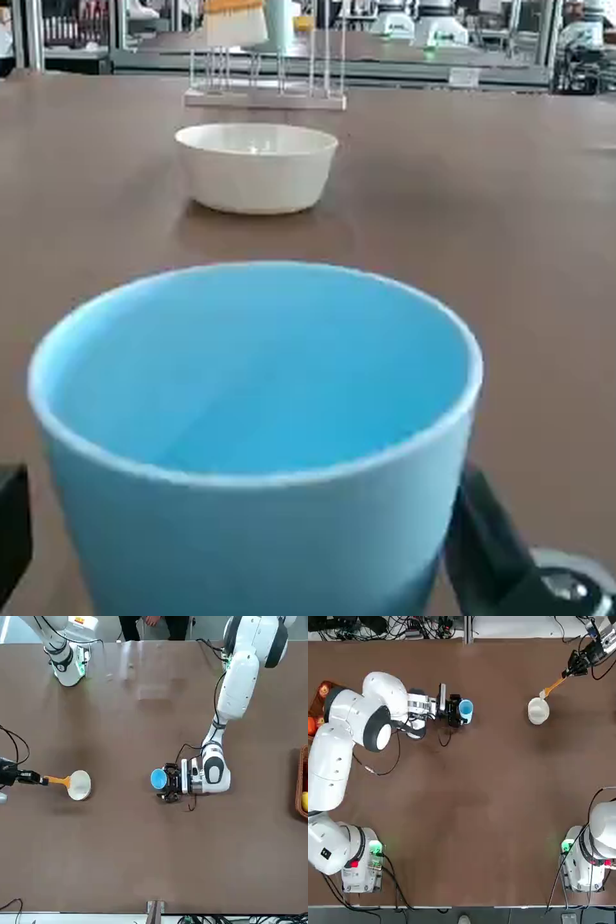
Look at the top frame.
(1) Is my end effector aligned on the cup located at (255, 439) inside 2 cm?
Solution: Yes.
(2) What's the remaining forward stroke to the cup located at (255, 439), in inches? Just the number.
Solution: 0.2
